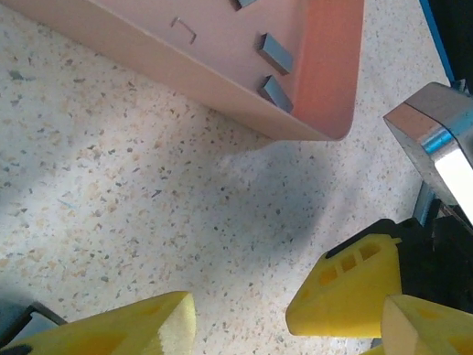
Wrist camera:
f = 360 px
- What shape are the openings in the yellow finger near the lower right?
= Small rounded slots
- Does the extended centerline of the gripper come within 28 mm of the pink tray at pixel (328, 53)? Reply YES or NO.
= NO.
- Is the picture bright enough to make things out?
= Yes, the scene is lit well enough to see clearly, with some soft shadows on the surface.
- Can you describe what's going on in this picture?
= A pink tray holding a few small grey metallic pieces sits on a pale speckled surface. Yellow gripper fingers reach in from the bottom of the view, and a shiny metal object is at the right edge.
